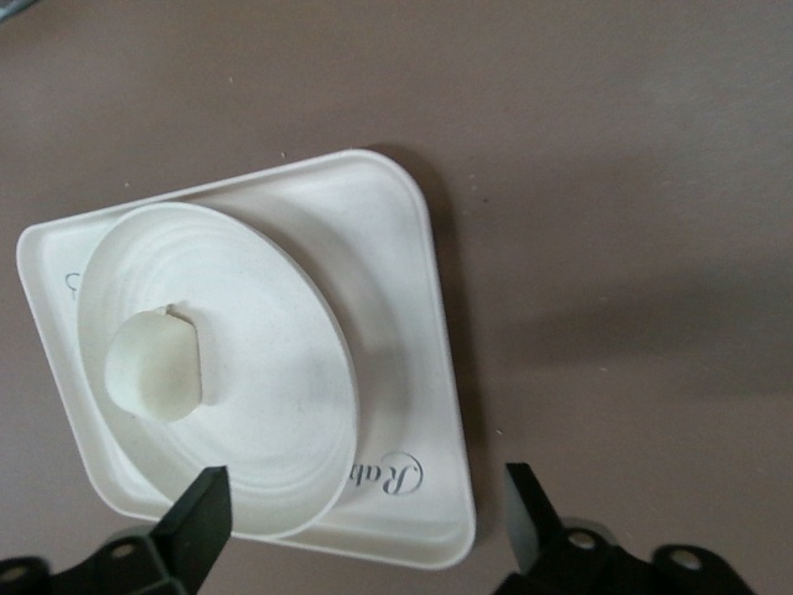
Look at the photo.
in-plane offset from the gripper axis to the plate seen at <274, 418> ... 6 cm left; 3 cm down
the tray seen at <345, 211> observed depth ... 23 cm
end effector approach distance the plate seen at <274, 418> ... 13 cm
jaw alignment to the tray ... 1 cm left; 9 cm up
